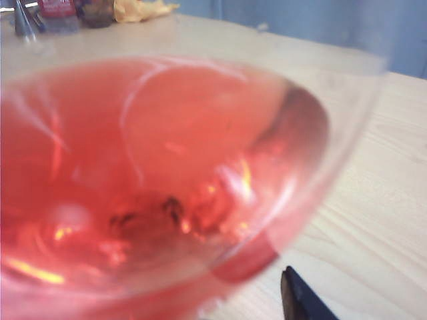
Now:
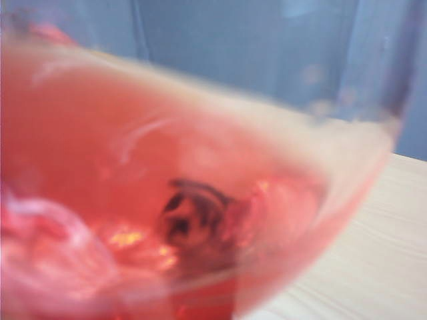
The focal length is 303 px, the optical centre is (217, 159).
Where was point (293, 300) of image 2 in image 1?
[381, 257]
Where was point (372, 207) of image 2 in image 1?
out of view
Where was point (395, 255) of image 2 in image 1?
out of view
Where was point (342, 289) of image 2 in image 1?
out of view
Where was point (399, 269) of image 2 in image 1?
out of view
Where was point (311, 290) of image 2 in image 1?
[413, 249]
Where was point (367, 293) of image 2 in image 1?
out of view
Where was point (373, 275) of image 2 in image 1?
out of view
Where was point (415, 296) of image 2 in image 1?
out of view
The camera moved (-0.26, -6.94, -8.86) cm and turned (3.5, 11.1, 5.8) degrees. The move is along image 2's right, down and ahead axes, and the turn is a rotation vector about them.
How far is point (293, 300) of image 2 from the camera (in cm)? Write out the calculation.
In image 1: (381, 257)
Lens distortion: small
Without the rotation = (381, 257) rotated by (-3.5, -11.1, -5.8) degrees = (323, 256)
Disparity in y = 256 - 300 = -44 px
Pixels from centre = 256 - 159 = 97 px
Depth = (focal length * move down - pixels from centre * move ahead) / disparity = (303 * (-6.94) - 97 * (-8.86)) / (-44) = (-2102.82 - (-859.42)) / (-44) = -1243.4 / (-44) = 28.3 cm
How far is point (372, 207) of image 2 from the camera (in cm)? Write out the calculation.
In image 1: out of view, so can't triangulate
Depth by eye ≈ 39.8 cm
